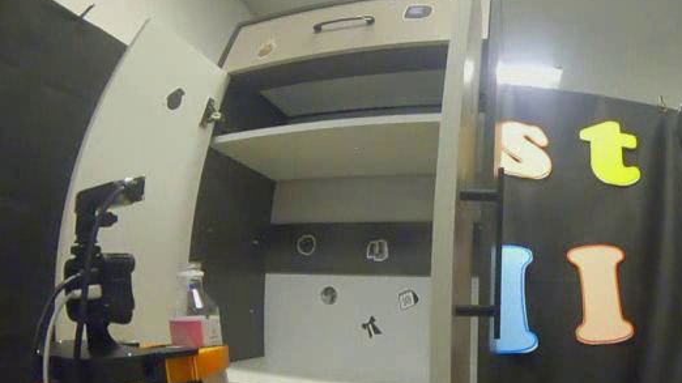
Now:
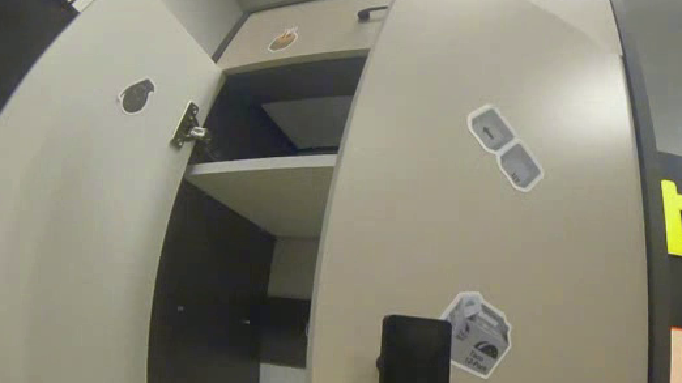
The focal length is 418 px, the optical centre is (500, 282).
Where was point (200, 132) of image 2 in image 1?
[217, 115]
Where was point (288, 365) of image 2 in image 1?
[286, 272]
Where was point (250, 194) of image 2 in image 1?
[258, 153]
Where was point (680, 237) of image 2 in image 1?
[618, 169]
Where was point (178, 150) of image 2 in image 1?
[204, 129]
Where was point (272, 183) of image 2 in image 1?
[275, 144]
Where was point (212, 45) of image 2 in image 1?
[216, 56]
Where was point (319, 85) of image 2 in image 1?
[294, 76]
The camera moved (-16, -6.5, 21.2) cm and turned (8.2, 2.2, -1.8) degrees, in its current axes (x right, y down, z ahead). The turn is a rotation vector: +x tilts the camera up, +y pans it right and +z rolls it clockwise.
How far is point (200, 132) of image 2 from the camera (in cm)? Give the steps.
In image 1: (217, 115)
Lens distortion: too large to triangulate
Depth by eye ≈ 34.4 cm
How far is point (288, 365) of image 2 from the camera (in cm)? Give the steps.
In image 1: (286, 272)
Lens distortion: too large to triangulate
Depth by eye ≈ 56.3 cm
